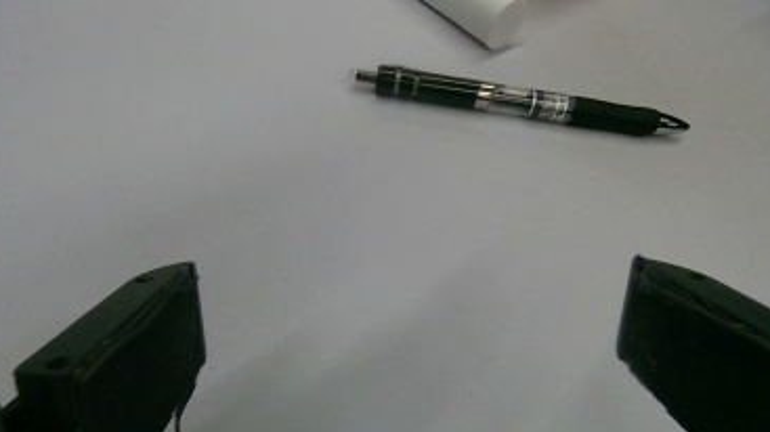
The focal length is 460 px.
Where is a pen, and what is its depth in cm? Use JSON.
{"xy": [521, 99], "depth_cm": 19.5}
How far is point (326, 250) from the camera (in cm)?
15.0
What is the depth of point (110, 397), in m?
0.062
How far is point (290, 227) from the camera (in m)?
0.154
